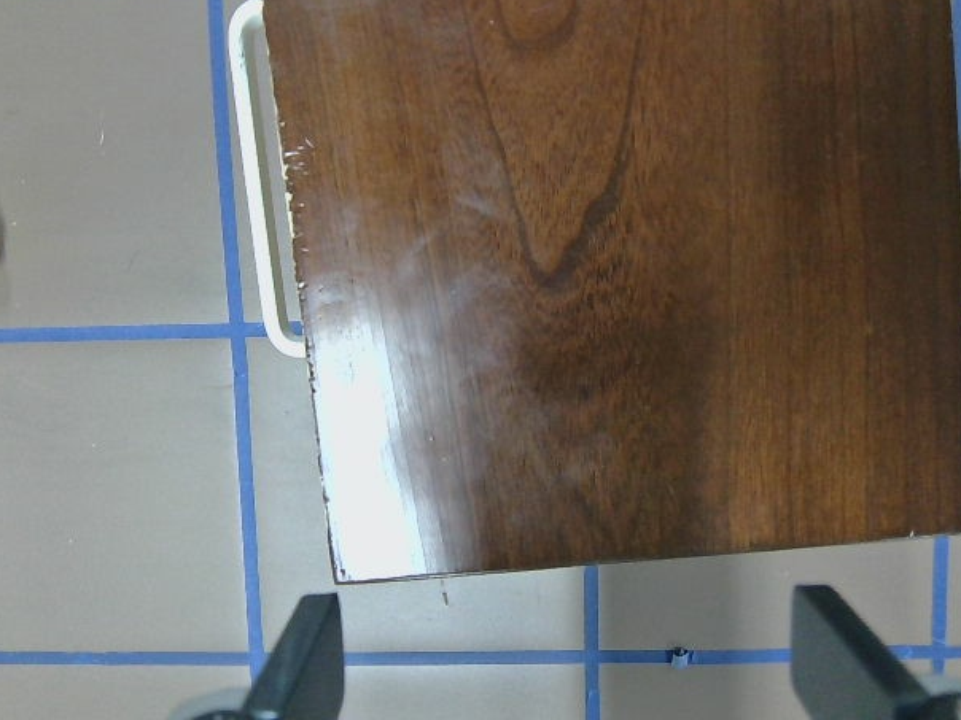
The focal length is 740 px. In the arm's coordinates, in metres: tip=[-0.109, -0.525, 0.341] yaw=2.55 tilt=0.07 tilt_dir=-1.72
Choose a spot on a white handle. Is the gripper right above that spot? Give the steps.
White handle: pixel (247, 21)
Where the gripper would land: (548, 467)
Offset right in the image ~ -0.133 m
Offset up in the image ~ 0.198 m
Image right, in the arm's axes = (cos(yaw), sin(yaw)) = (cos(2.55), sin(2.55)) = (-0.830, 0.558)
Image up, in the arm's axes = (-sin(yaw), cos(yaw)) = (-0.558, -0.830)
Move = offset right * image right + offset up * image up = -0.133 * (-0.830, 0.558) + 0.198 * (-0.558, -0.830) = (0.000, -0.239) m
Goal = tip + move = (-0.109, -0.525) + (0.000, -0.239) = (-0.109, -0.764) m
Distance to move = sqrt(0.000**2 + (-0.239)**2) = 0.239 m
Lined up (within 0.02 m)? 0.239 >= 0.02, so no
